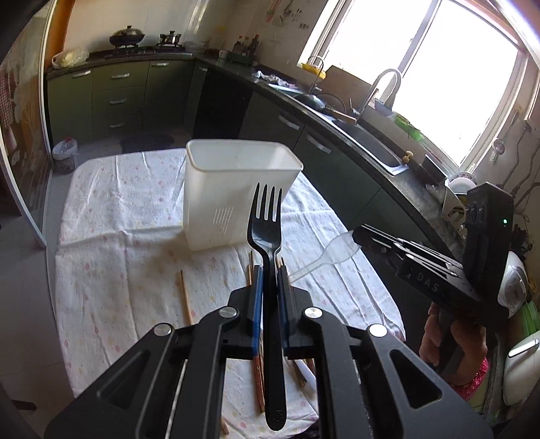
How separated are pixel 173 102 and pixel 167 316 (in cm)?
187.3

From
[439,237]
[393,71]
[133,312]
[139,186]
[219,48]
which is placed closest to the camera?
[133,312]

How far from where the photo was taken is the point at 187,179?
0.221 meters

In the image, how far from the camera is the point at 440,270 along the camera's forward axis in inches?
4.77

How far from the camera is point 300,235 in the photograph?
414 mm

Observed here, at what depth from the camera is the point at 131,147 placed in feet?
4.674

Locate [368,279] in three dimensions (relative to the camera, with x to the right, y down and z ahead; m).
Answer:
(0.209, 0.128, 0.396)

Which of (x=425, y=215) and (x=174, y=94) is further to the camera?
(x=174, y=94)

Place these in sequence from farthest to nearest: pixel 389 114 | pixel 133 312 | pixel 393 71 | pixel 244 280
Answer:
pixel 389 114 → pixel 393 71 → pixel 244 280 → pixel 133 312

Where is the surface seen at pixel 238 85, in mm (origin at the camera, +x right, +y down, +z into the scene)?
(-183, -783, 1027)

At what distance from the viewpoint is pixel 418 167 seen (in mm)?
869

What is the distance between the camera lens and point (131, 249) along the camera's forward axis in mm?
264

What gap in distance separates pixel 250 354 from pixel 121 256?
11.12 inches

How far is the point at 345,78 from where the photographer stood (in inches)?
42.42

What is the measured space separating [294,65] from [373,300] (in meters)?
1.679

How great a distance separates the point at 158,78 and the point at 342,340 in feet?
6.227

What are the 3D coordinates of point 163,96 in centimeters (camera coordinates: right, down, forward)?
(-90.6, -105.6, 138.8)

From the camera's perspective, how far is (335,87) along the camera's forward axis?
111.2cm

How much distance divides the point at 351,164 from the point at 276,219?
0.659m

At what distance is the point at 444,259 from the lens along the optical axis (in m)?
0.162

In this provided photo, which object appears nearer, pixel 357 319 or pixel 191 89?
pixel 357 319

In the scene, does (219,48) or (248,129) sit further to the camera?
(219,48)

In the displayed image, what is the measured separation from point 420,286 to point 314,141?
0.756 metres
